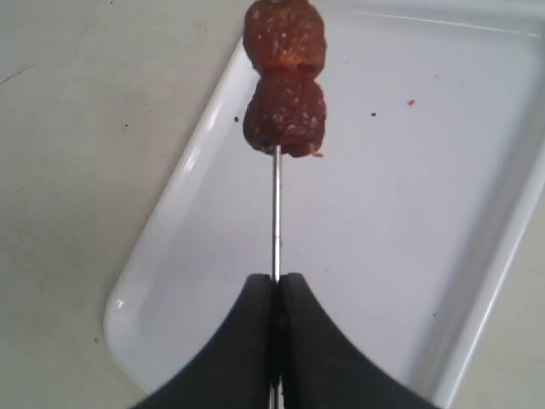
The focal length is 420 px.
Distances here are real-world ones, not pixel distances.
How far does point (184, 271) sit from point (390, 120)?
0.148 meters

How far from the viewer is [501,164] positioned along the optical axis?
0.191 meters

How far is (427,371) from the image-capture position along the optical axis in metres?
0.180

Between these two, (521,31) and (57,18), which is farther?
(57,18)

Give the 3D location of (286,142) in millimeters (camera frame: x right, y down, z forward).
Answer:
(4, -11, 105)

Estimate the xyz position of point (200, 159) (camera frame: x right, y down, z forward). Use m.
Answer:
(-0.046, -0.019, 0.274)

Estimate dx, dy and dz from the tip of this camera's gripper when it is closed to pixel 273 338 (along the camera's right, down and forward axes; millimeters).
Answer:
(-1, 5, -13)

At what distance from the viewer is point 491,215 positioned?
18.7 cm

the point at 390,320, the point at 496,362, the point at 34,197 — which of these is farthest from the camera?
the point at 34,197

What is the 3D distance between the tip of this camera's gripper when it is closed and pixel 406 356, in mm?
96

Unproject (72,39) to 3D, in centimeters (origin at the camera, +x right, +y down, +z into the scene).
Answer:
(-18.6, -14.0, 39.9)

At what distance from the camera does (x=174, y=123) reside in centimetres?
30.1

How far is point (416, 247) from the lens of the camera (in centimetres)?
19.7

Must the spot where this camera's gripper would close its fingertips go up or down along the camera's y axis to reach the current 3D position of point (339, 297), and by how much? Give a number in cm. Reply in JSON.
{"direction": "down", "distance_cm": 2.0}

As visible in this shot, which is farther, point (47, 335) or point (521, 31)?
point (47, 335)

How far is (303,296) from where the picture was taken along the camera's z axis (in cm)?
10.1

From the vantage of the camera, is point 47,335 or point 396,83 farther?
point 47,335

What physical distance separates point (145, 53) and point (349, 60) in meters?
0.179

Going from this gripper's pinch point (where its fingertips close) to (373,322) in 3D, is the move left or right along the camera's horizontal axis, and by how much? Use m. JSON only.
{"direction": "right", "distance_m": 0.046}

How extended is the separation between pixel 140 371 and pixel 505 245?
0.204 m

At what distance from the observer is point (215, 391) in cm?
6.5

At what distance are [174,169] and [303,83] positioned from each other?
0.183 m

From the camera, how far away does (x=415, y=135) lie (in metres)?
0.214

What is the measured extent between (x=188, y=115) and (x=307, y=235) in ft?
0.431

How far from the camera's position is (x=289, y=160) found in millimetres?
244

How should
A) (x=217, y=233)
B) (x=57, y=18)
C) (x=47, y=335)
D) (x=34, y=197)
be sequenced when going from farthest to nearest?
(x=57, y=18), (x=34, y=197), (x=47, y=335), (x=217, y=233)

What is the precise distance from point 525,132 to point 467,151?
0.025 metres
